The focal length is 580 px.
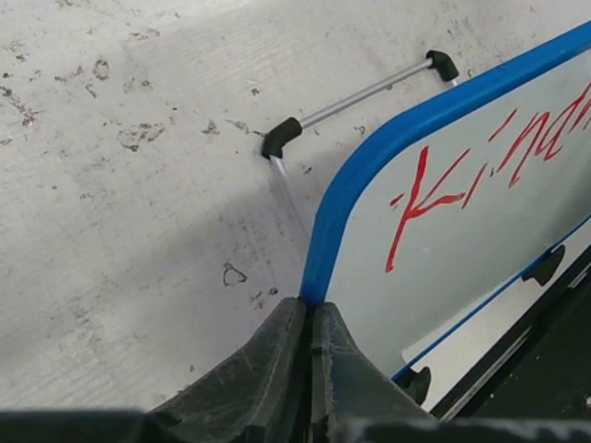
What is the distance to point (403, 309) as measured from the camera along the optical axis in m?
0.204

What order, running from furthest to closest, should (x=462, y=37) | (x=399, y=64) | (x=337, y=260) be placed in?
(x=462, y=37) → (x=399, y=64) → (x=337, y=260)

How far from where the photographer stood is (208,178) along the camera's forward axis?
0.283 metres

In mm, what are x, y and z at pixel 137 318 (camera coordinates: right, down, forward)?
(-70, 44, 260)

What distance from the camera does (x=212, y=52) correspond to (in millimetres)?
288

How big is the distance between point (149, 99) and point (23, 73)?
5.2 centimetres

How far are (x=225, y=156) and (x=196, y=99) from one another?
0.099 feet

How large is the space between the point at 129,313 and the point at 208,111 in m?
0.103

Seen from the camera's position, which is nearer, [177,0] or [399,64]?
[177,0]

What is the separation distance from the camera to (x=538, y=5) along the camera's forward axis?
44.3 cm

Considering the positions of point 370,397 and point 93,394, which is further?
point 93,394

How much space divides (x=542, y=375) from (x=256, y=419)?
0.405 metres

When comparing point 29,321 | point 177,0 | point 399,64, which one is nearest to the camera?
point 29,321

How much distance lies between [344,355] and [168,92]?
0.205 m

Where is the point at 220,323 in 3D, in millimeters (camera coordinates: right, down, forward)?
(-36, 50, 282)

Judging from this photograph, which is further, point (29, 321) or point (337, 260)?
point (29, 321)

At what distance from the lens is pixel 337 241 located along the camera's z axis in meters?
0.125

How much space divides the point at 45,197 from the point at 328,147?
14.8 cm

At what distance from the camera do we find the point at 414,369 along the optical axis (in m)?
0.346

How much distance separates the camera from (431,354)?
1.174ft

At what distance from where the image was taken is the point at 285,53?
311 millimetres

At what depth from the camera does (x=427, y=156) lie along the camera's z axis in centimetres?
12.6

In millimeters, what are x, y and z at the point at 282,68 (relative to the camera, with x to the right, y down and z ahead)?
(-6, -81, 310)
